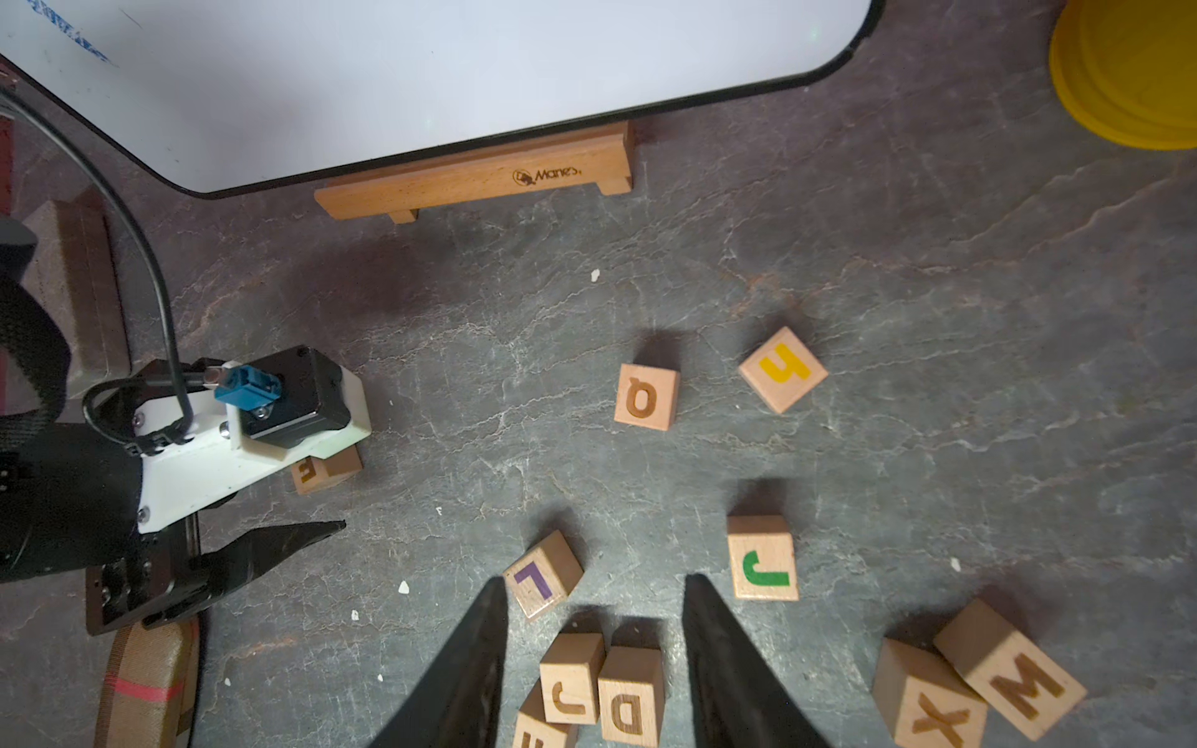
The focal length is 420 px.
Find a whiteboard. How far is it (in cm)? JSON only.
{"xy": [247, 97], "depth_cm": 22.2}
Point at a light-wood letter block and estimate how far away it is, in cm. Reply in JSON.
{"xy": [995, 658], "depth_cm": 17.6}
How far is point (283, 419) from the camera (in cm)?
17.9
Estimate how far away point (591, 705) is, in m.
0.224
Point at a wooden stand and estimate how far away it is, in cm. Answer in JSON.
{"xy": [580, 157], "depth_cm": 20.7}
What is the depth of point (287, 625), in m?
0.324
